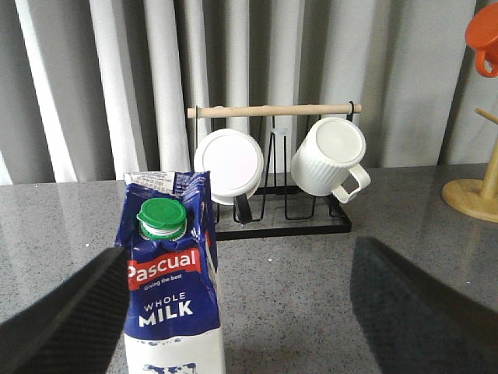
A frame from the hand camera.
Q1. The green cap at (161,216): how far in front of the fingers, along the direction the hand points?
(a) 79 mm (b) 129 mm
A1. (b) 129 mm

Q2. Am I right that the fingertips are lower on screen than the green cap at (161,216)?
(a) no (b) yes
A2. (b) yes

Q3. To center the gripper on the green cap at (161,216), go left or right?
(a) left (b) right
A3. (a) left

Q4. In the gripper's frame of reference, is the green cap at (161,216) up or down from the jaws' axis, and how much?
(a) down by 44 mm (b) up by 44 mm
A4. (a) down by 44 mm

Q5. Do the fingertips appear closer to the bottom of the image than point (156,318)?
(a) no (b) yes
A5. (a) no

